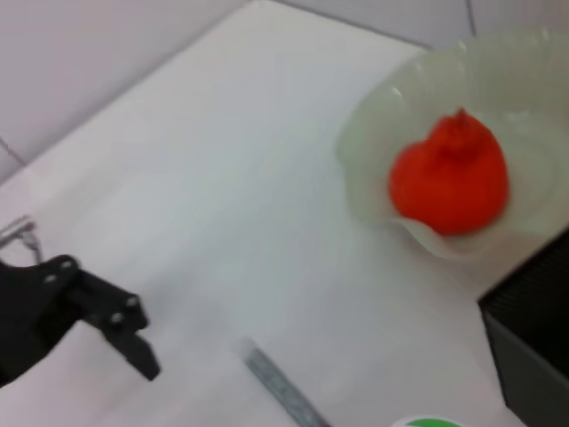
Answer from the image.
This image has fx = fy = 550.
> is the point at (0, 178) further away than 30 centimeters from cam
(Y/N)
Y
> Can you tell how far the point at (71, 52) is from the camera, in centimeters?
71.7 centimeters
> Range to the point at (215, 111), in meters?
0.651 meters
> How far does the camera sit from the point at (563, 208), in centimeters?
38.4 centimeters
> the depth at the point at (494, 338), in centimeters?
25.9 centimeters
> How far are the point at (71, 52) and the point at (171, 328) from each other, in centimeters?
43.5 centimeters
